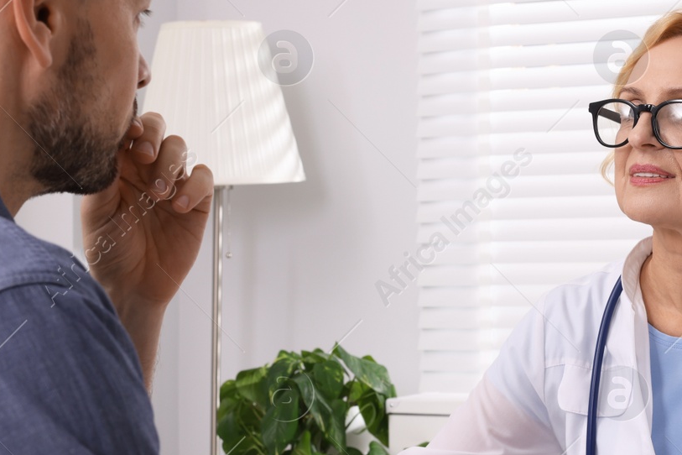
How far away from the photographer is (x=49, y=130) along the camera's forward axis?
908mm

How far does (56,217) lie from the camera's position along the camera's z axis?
2842 millimetres

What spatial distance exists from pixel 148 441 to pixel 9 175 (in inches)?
11.3

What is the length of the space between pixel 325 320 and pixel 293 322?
0.11m

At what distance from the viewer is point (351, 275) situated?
126 inches

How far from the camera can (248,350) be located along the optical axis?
3.35m

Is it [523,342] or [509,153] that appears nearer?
[523,342]

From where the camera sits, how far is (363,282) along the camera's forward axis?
10.5ft

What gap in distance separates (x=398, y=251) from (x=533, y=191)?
1.45 feet

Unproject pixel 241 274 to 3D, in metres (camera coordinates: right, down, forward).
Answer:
(-0.31, 0.15, 3.35)

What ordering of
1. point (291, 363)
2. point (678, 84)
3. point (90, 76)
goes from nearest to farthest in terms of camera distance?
point (90, 76) < point (678, 84) < point (291, 363)

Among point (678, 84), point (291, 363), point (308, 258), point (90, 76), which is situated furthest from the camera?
point (308, 258)

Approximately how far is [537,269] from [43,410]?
2.42 m

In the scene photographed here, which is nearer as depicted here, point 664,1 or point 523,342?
point 523,342

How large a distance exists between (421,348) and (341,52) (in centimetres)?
92

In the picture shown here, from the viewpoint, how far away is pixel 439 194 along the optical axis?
3.10 meters

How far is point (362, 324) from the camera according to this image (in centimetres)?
319

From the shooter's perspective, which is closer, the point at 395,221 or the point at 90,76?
the point at 90,76

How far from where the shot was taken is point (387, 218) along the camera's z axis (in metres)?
3.16

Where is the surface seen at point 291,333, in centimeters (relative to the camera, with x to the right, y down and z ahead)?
(-15, 33, 328)

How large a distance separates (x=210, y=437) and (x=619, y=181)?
179 cm

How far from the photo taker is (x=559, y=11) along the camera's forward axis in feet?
9.71

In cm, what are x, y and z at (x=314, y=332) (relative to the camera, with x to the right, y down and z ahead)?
(-8, 32, 325)
